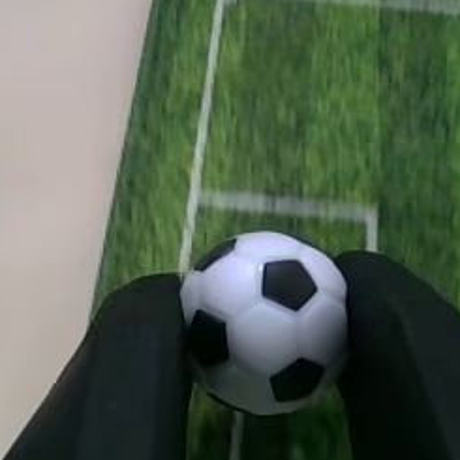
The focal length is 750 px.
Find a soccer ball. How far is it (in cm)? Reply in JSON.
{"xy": [269, 318], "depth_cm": 8.3}
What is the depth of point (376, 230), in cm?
12.2
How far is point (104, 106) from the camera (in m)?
0.136
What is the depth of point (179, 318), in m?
0.085
